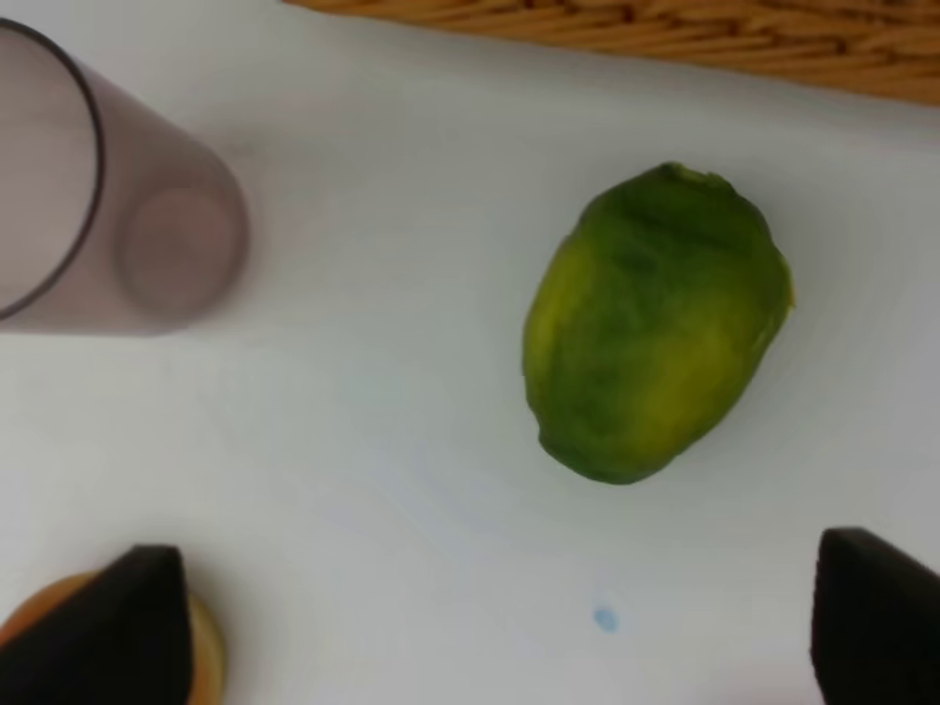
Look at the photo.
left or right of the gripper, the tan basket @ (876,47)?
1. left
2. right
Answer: 2
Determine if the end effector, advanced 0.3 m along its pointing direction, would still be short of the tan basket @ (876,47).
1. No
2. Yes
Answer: 1
